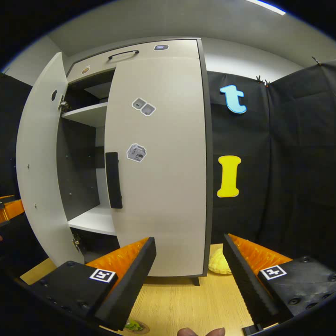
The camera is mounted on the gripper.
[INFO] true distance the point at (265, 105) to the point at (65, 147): 1334mm
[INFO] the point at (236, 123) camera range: 936mm
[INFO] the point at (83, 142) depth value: 599mm
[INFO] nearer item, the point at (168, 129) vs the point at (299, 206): The point at (168, 129)
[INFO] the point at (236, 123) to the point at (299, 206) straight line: 772mm
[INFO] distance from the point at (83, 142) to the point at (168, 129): 462mm
